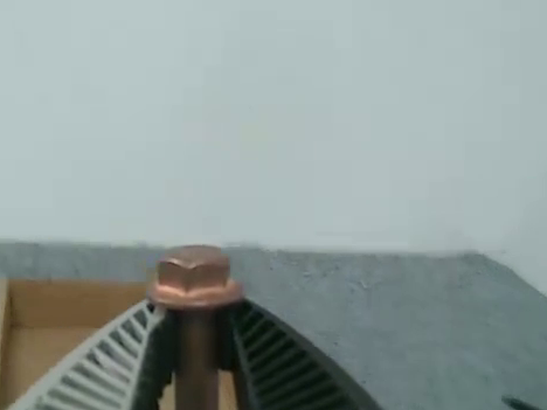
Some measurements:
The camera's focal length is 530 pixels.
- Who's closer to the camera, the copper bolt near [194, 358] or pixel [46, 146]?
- The copper bolt near [194, 358].
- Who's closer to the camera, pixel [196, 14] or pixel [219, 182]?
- Pixel [196, 14].
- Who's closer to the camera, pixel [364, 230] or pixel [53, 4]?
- Pixel [53, 4].
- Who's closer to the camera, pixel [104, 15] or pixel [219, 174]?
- Pixel [104, 15].
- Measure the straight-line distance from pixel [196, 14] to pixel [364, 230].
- 33.7 cm.
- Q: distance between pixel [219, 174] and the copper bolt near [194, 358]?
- 44.7 cm.
